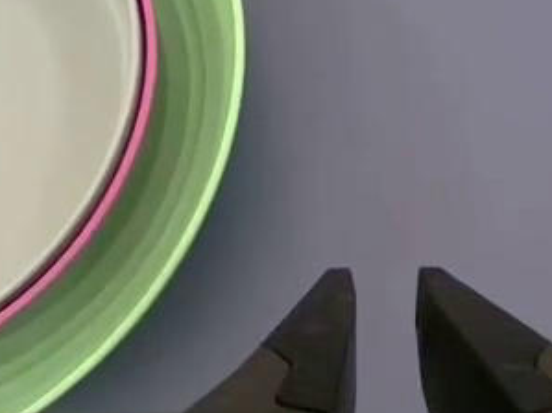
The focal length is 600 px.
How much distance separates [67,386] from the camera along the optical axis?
17.3 centimetres

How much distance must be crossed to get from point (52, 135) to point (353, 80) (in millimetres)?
112

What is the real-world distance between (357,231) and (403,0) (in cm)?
9.8

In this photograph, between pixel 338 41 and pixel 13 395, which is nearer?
pixel 13 395

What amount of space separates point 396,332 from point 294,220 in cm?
5.4

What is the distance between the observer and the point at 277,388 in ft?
0.212

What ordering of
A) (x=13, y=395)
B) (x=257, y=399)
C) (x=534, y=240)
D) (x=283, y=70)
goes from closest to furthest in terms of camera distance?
(x=257, y=399)
(x=13, y=395)
(x=534, y=240)
(x=283, y=70)

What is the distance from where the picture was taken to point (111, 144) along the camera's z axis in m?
0.192

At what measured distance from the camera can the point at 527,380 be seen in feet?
0.209

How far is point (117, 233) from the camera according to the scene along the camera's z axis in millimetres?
195

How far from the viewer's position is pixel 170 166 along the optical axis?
19.8 cm

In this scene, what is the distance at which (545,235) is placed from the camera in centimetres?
20.9

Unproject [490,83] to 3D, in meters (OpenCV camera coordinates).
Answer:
(0.084, -0.048, 0.227)

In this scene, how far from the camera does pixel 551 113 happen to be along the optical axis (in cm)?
22.1

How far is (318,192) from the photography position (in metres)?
0.221

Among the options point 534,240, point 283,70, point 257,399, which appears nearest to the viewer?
point 257,399

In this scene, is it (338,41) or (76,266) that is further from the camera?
(338,41)

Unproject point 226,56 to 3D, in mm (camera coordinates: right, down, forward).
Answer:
(-16, -49, 198)

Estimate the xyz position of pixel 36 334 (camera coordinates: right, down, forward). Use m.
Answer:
(-0.073, 0.039, 0.188)

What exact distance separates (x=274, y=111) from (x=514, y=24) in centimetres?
10.3

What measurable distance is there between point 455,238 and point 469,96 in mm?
57

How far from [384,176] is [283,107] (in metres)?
0.047

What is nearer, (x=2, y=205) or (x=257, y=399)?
(x=257, y=399)
